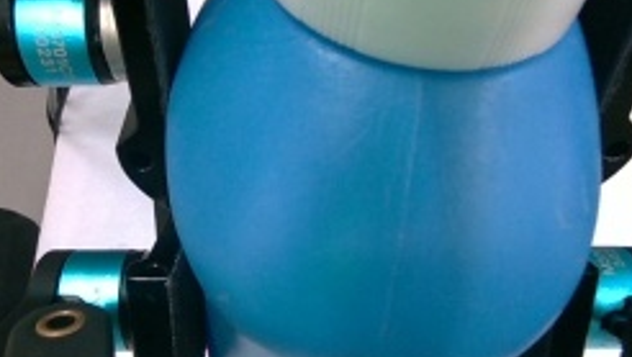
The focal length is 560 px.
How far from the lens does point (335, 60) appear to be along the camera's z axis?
4.9 cm

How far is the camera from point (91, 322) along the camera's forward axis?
61 millimetres

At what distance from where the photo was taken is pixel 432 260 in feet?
0.174

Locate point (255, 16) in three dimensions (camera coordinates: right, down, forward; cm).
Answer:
(-0.6, -1.5, 5.2)

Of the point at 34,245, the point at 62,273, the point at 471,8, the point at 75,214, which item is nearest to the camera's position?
the point at 471,8

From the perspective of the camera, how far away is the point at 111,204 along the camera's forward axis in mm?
413

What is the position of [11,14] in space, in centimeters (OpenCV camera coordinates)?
(-4.3, -2.3, 7.7)

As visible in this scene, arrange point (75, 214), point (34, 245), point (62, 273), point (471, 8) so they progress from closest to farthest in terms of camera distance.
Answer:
point (471, 8) → point (62, 273) → point (75, 214) → point (34, 245)

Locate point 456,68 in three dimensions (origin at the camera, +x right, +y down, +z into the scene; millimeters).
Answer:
(12, -9, 48)

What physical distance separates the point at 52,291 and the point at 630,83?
8.6 cm

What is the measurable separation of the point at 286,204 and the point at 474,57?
21 millimetres

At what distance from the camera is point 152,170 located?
0.310 feet

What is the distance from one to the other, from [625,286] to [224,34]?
6.2 centimetres

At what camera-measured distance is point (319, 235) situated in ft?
0.175

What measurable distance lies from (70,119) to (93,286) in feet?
1.388

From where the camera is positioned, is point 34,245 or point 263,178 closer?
point 263,178

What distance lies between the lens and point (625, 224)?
1.447ft

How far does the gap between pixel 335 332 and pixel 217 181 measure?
19 mm

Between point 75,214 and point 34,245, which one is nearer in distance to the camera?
point 75,214

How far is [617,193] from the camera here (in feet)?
1.497

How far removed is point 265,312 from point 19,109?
1.468 metres

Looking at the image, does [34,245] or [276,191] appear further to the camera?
[34,245]

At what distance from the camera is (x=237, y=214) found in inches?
2.18
